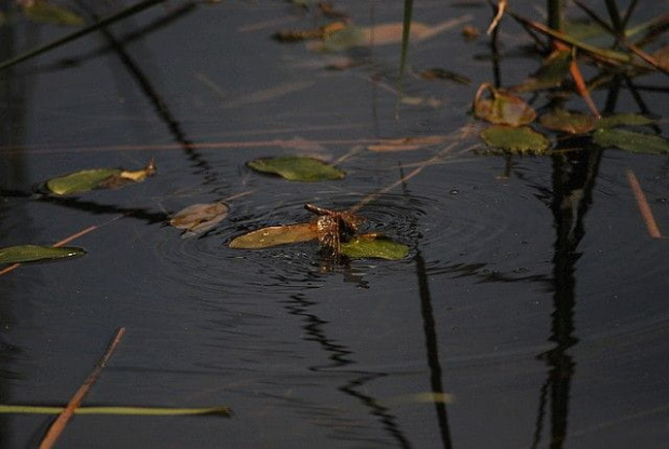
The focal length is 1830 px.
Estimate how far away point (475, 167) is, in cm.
154.8
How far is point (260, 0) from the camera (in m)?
2.08
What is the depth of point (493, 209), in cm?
144.8
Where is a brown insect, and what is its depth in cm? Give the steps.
Pixel: (335, 228)
Edge pixels: (305, 204), (347, 240)
Span in the image = sqrt((347 - 305)**2 + (240 - 204)**2) = 55 px
Real span ~ 4.2 cm
Depth = focal length * real span / span in the image = 1830 * 4.2 / 55 = 139.7 cm
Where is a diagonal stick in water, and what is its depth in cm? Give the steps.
Pixel: (643, 205)
Edge pixels: (628, 169), (657, 237)
Span in the image = sqrt((657 - 628)**2 + (237 - 169)**2) = 74 px
Real span ~ 5.8 cm
Depth = focal length * real span / span in the image = 1830 * 5.8 / 74 = 143.4 cm
